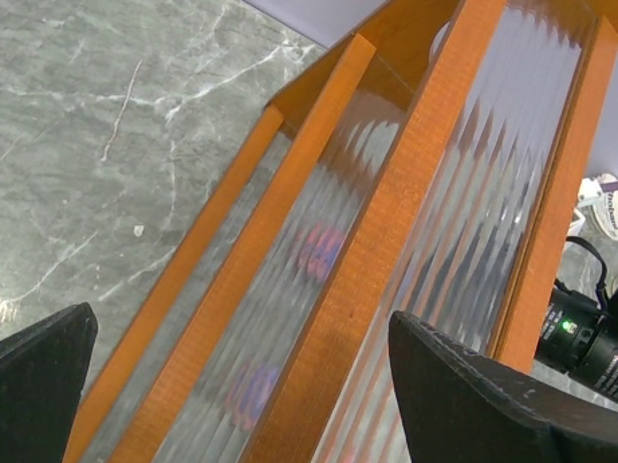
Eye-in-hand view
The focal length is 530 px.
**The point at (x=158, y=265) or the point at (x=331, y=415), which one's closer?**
the point at (x=331, y=415)

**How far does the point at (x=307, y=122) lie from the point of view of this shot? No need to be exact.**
0.37 m

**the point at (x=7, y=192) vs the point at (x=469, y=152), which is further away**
the point at (x=7, y=192)

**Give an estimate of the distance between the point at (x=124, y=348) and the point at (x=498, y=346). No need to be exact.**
0.28 m

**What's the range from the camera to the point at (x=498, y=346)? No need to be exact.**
0.23 m

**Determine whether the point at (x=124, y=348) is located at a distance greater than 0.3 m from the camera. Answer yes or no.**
yes

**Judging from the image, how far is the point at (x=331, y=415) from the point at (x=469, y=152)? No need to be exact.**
0.14 m

